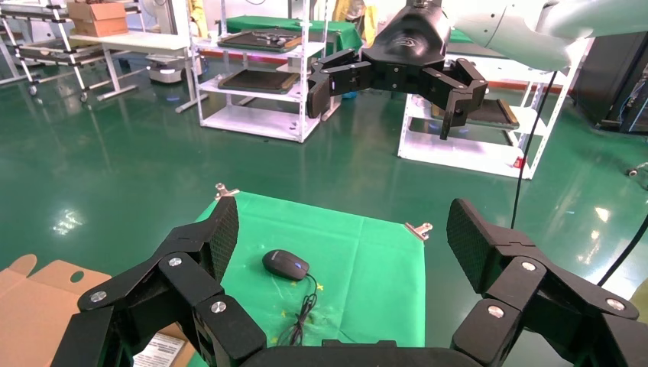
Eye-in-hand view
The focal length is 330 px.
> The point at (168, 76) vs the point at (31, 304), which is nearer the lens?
The point at (31, 304)
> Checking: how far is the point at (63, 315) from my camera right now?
61.5 cm
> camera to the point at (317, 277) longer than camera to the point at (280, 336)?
Yep
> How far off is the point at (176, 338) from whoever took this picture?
57.6 cm
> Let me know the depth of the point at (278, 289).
67.4 cm
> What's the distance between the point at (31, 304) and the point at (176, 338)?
30.6 cm
